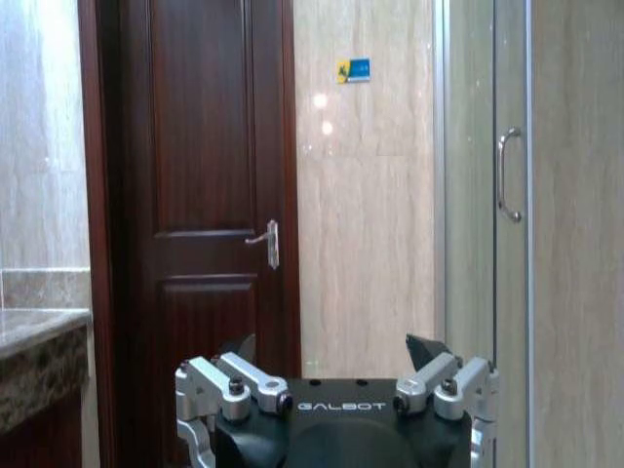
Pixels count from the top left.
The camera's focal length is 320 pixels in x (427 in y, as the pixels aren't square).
Prompt: how far point <444, 183> from point <466, 115>
1: 20.3 cm
2: 13.4 cm
Response: 1

Prompt: What is the direct line distance between point <395, 204> and point <348, 79>?
1: 336.5 cm
2: 164.4 cm
3: 80.3 cm
4: 39.2 cm
Response: 4

Prompt: Tell me the distance from the viewpoint to point <225, 67>.
1: 130.5 cm
2: 251.5 cm
3: 67.7 cm
Response: 1

Prompt: What depth would a depth sensor at the camera report for point <29, 390>?
1: 176.1 cm
2: 101.3 cm
3: 306.3 cm
Response: 2

Prompt: Please tell me the depth of point <395, 204> as seen from the camera.
1: 68.2 cm
2: 118.5 cm
Response: 2

